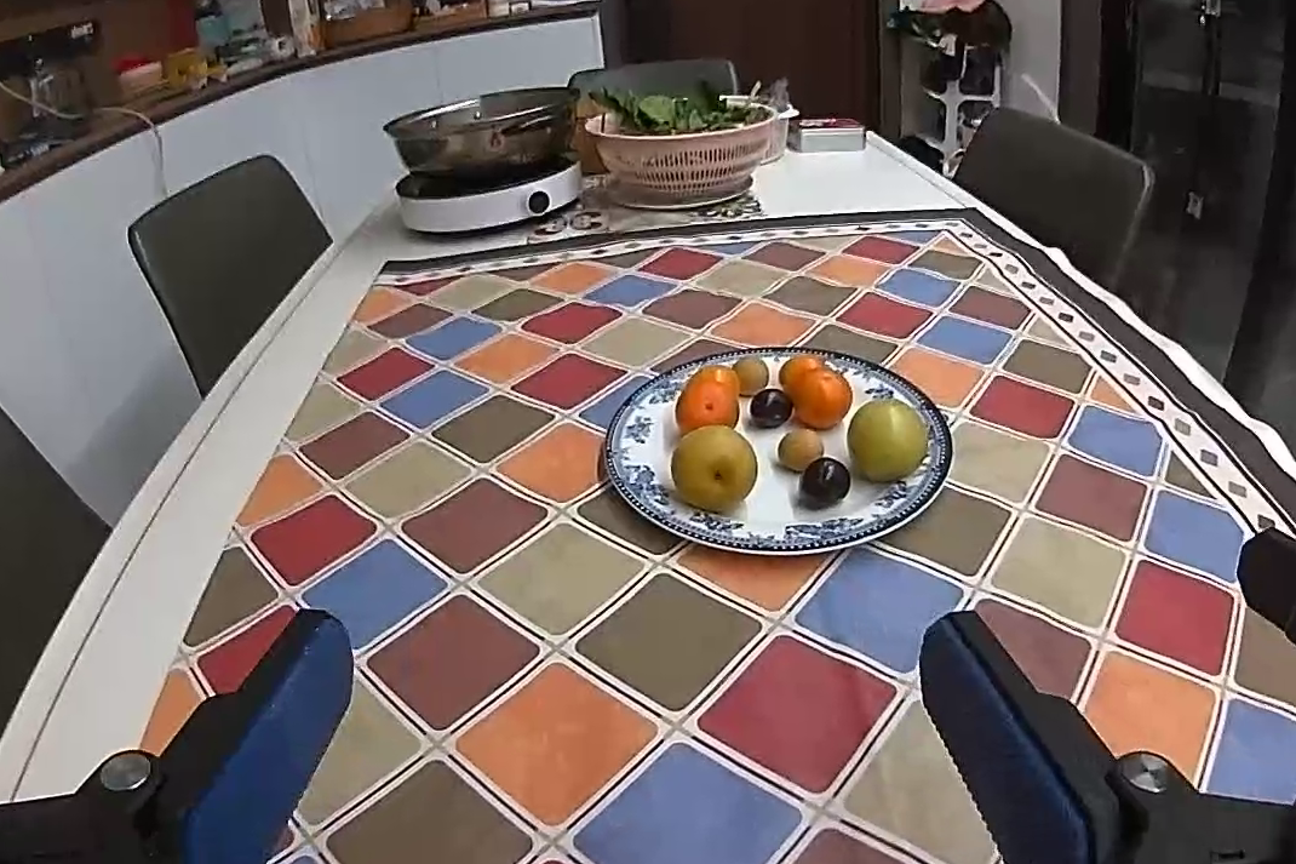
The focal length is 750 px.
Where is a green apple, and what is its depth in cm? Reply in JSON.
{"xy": [715, 467], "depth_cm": 39.9}
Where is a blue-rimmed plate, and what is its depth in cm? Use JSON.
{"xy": [641, 439], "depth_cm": 47.7}
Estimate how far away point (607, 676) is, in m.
0.33
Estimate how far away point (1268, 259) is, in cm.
109.8
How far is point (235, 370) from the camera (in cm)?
65.4
